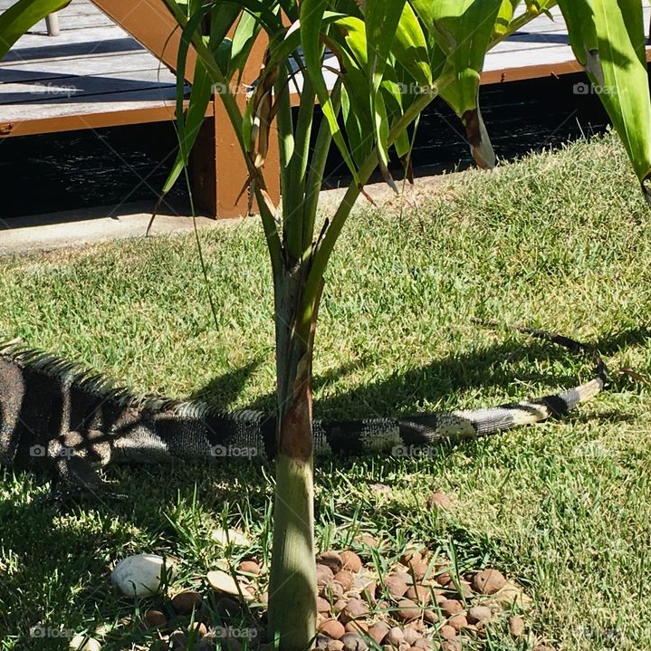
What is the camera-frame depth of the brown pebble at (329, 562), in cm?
298.6
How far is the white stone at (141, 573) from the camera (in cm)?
293.4
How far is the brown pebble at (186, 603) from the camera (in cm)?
284.4
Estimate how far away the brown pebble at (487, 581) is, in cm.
288.5
